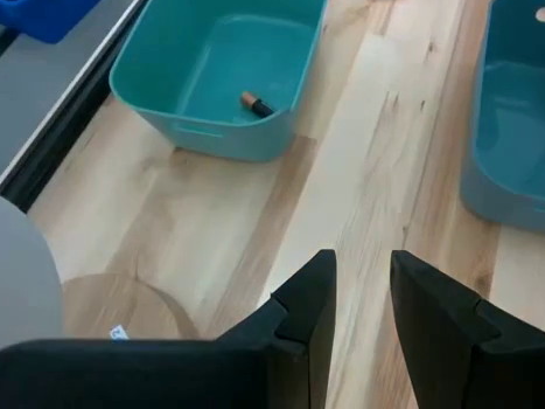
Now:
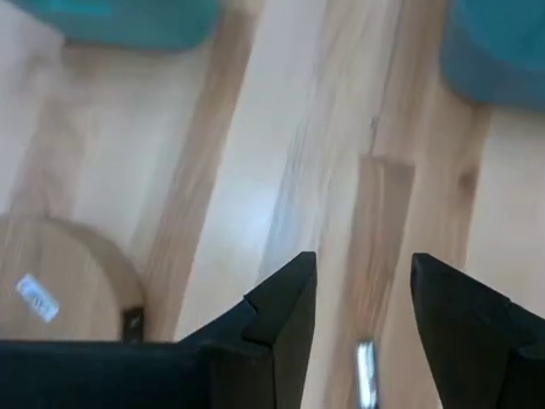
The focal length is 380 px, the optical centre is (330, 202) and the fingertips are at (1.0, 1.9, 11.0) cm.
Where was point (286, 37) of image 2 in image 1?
[340, 158]
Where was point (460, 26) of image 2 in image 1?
[474, 161]
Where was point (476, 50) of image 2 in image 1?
[486, 182]
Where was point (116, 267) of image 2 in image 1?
[185, 327]
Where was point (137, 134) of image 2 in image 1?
[215, 224]
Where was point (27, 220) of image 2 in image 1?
[128, 277]
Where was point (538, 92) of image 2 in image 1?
[537, 216]
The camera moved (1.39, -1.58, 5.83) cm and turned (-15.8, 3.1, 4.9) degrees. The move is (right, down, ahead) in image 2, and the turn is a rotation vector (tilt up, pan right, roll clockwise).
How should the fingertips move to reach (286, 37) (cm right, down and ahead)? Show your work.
Match in image 1: (340, 158)
Lens distortion: small
Without the rotation = (340, 158) rotated by (15.8, -3.1, -4.9) degrees = (310, 46)
Disparity in x = 310 - 286 = 24 px
Pixels from centre = 310 - 330 = -20 px
Depth = (focal length × move right - pixels from centre × move ahead) / disparity = (380 × 1.39 - (-20) × 5.83) / 24 = (528.2 - (-116.6)) / 24 = 644.8 / 24 = 26.9 cm
Right of the camera = (x - centre x) × depth / focal length = (286 - 330) × 26.9 / 380 = -3.1 cm
Down from the camera = (y - centre y) × depth / focal length = (37 - 202) × 26.9 / 380 = -11.7 cm
Offset = (right, down, depth) - fingertips = (-3.1, -11.7, 26.9) - (1.0, 1.9, 11.0) = (-4.1, -13.6, 15.9) cm
Between the fingers? no
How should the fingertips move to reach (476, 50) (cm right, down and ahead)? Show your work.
Match in image 1: (486, 182)
Lens distortion: small, but the parallax is too slight for a reliable depth
Depth by eye ≈ 19.4 cm
Right of the camera = (x - centre x) × depth / focal length = (476 - 330) × 19.4 / 380 = 7.5 cm
Down from the camera = (y - centre y) × depth / focal length = (50 - 202) × 19.4 / 380 = -7.8 cm
Offset = (right, down, depth) - fingertips = (7.5, -7.8, 19.4) - (1.0, 1.9, 11.0) = (6.5, -9.7, 8.4) cm
Between the fingers? no
